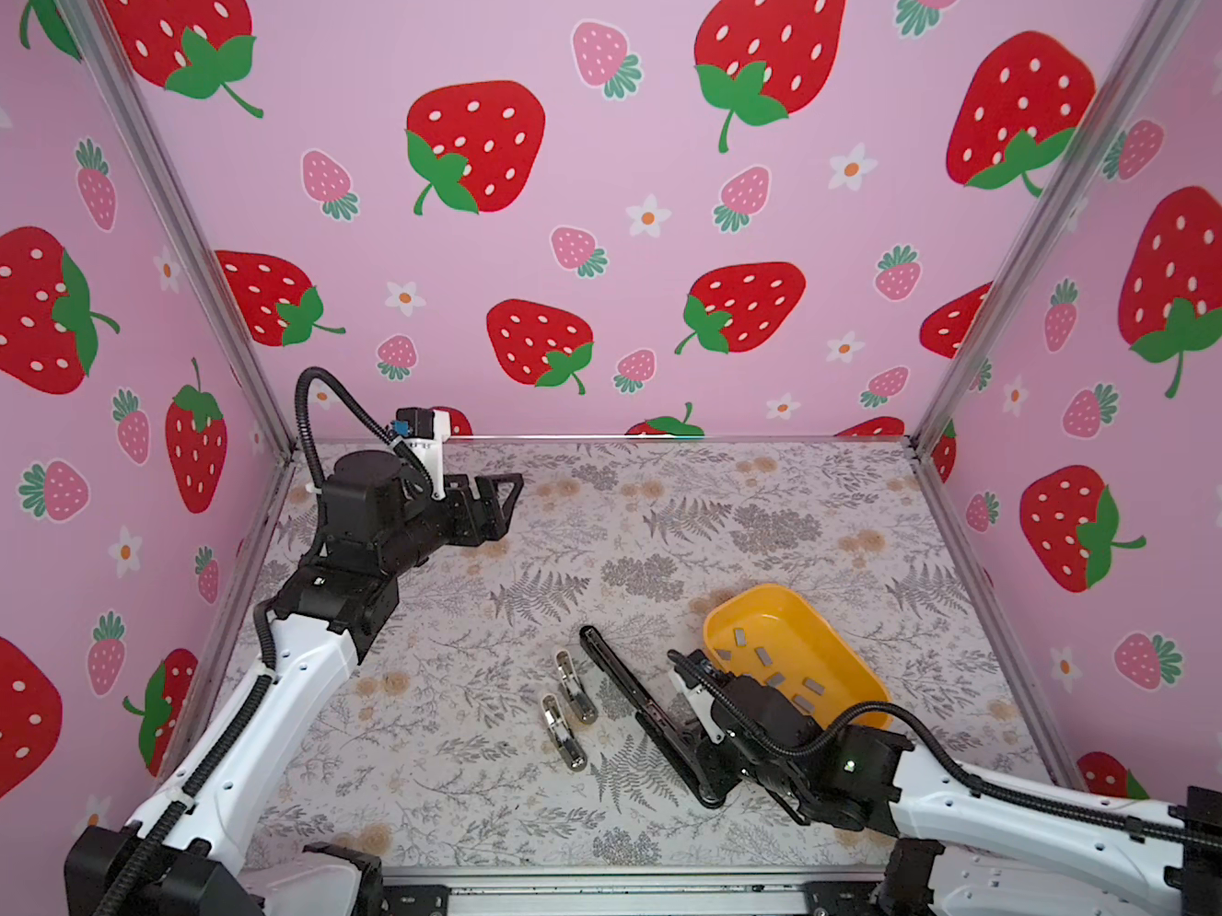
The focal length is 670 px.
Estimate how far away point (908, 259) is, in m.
1.008
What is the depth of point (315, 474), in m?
0.556
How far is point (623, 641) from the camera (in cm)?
98.4
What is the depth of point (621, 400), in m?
1.195
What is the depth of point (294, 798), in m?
0.845
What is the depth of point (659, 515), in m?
1.134
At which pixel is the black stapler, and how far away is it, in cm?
(652, 718), 88.2 cm
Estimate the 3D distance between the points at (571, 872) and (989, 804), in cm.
47.9
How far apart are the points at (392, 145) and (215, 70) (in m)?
0.214
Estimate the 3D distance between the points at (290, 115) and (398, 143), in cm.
13.2
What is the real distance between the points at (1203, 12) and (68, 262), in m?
1.274
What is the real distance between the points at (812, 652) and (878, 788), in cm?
41.4
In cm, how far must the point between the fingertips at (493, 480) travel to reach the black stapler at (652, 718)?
38.3
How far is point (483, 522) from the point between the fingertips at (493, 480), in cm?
9.2
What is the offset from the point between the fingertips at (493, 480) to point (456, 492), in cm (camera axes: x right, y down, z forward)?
-2.4, 1.6, -10.8
